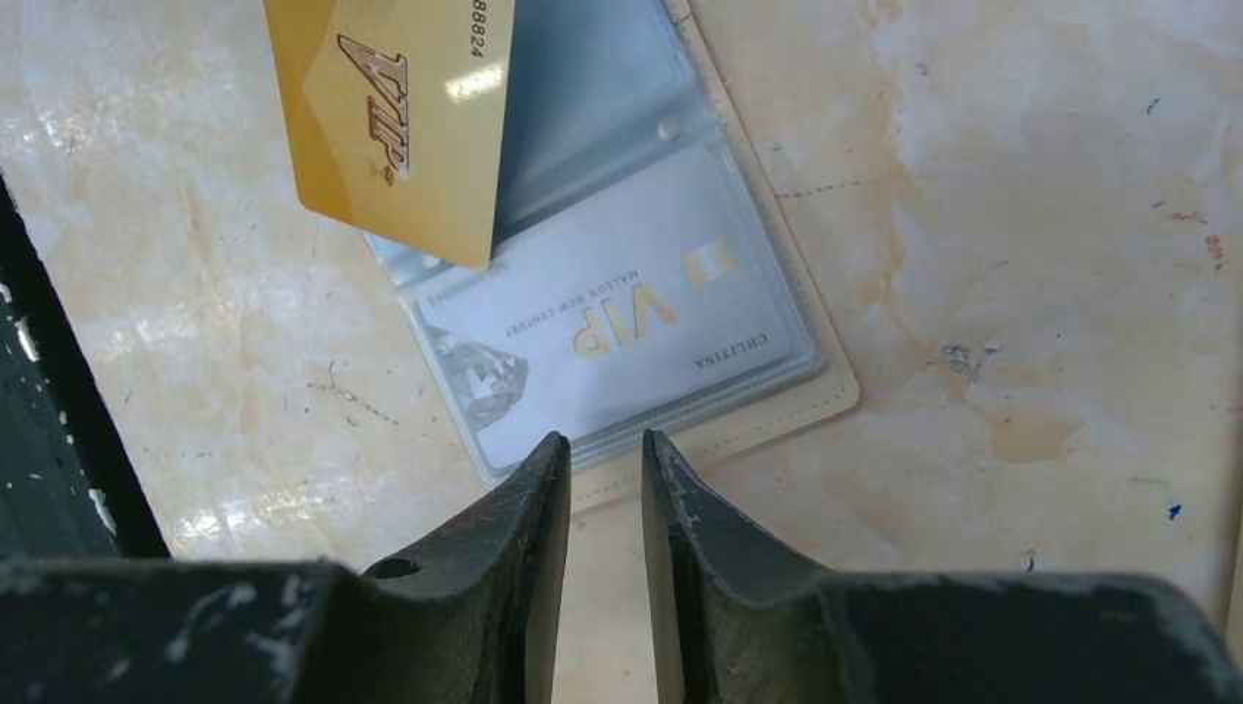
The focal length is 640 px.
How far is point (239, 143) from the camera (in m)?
0.183
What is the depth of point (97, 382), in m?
0.215
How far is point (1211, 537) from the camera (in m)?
0.151
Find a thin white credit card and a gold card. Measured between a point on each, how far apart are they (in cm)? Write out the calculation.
Thin white credit card: pixel (614, 316), depth: about 15.9 cm
Gold card: pixel (395, 65), depth: about 13.2 cm
Offset in the image plane: about 6.8 cm
Depth offset = 15.9 - 13.2 = 2.7 cm
Straight-line distance = sqrt(offset in the image plane^2 + depth offset^2) = sqrt(6.8^2 + 2.7^2) = 7.3 cm
